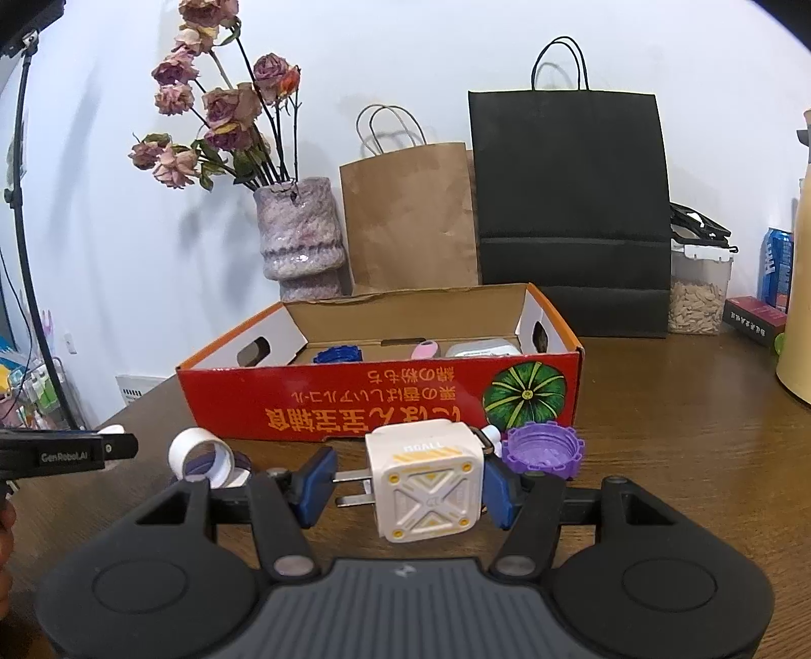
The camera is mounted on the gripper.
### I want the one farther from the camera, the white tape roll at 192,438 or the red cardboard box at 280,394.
The red cardboard box is farther.

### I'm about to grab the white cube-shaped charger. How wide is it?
1.4 in, roughly.

